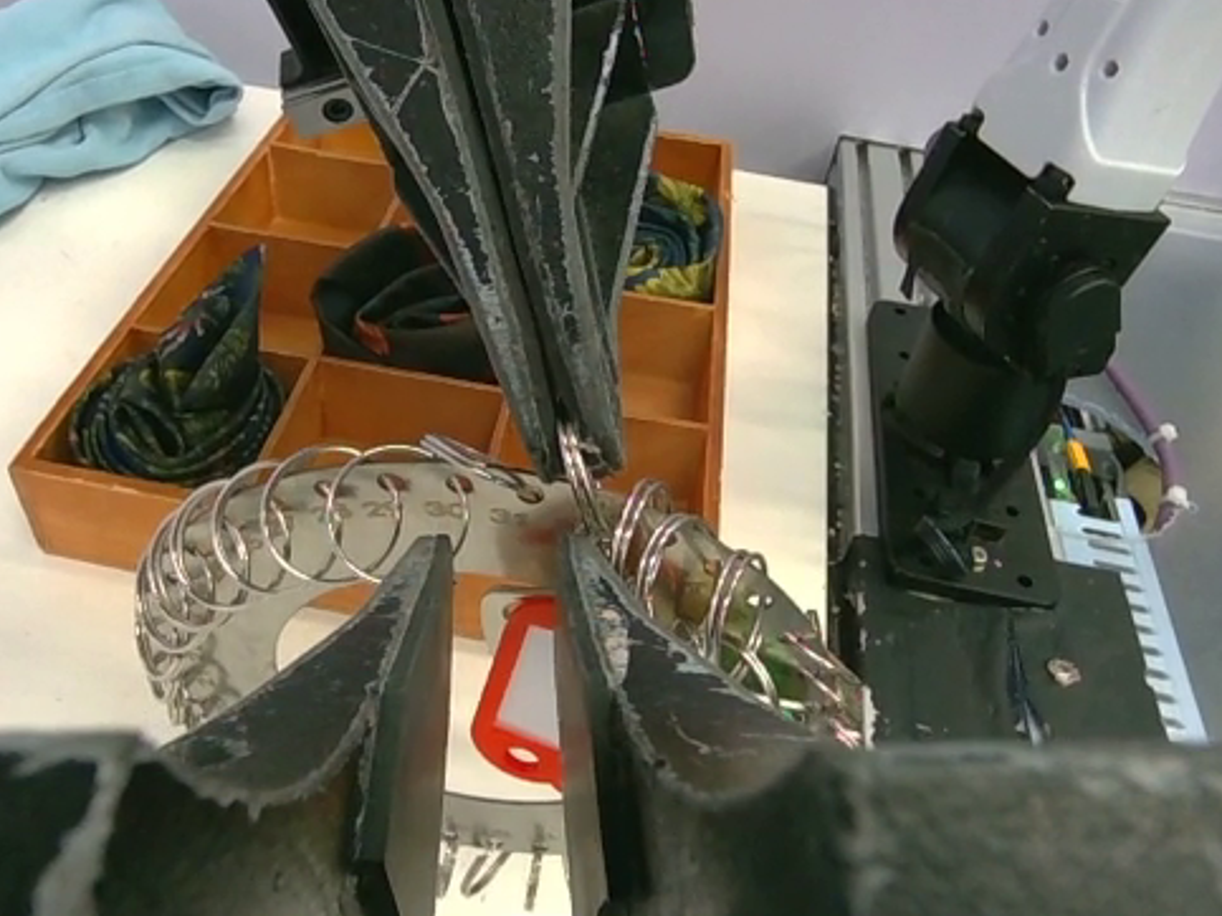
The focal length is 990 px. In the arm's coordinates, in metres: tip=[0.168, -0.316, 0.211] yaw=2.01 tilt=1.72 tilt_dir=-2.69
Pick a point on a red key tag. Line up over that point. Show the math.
Red key tag: at (514, 724)
Where the gripper would land: (499, 592)
Offset right in the image ≈ 0.004 m
Offset up in the image ≈ -0.006 m
Image right, in the arm's axes = (cos(yaw), sin(yaw)) = (cos(2.01), sin(2.01)) = (-0.425, 0.905)
Image up, in the arm's axes = (-sin(yaw), cos(yaw)) = (-0.905, -0.425)
Move = offset right × image right + offset up × image up = 0.004 × (-0.425, 0.905) + (-0.006) × (-0.905, -0.425) = (0.004, 0.006) m
New position = tip + move = (0.168, -0.316) + (0.004, 0.006) = (0.172, -0.310) m
Length of the move = √(0.004² + 0.006²) = 0.007 m
Already lined up (within 0.02 m)? 0.007 < 0.02, so yes
